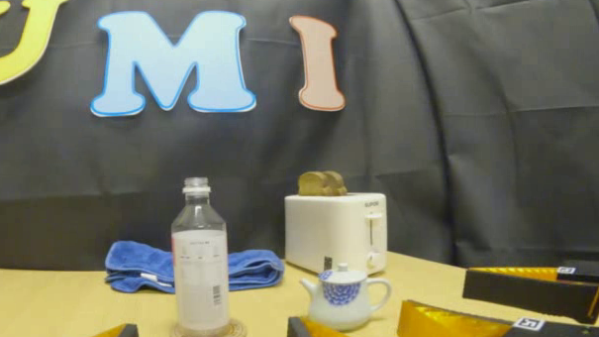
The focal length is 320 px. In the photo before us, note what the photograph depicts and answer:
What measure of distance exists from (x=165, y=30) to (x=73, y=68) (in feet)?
0.808

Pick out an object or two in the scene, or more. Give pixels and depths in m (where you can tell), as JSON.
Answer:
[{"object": "folded blue towel", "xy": [141, 268], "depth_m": 0.470}, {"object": "clear water bottle", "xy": [200, 263]}, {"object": "white toaster", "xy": [336, 231], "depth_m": 0.559}]

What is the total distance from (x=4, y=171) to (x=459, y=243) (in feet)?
3.692

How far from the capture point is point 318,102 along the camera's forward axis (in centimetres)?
79.1

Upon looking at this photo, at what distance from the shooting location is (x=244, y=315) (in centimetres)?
38.6

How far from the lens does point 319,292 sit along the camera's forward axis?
35.1 centimetres

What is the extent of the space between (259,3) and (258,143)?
45.7 centimetres

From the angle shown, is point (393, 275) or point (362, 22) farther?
point (362, 22)

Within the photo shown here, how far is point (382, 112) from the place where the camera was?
78.8 centimetres

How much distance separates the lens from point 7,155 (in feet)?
1.536

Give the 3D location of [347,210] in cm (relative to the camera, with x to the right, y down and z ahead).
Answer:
(8.7, 8.2, 55.8)

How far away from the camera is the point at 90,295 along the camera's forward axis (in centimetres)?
40.1

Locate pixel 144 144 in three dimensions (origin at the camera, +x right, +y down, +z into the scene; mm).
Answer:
(-322, -63, 604)

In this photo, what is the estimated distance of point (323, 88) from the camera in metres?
0.801

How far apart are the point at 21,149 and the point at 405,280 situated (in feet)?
2.777

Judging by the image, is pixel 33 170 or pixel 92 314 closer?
pixel 92 314

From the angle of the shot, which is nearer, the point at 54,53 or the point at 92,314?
the point at 92,314

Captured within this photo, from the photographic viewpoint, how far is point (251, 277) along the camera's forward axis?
52.7 centimetres
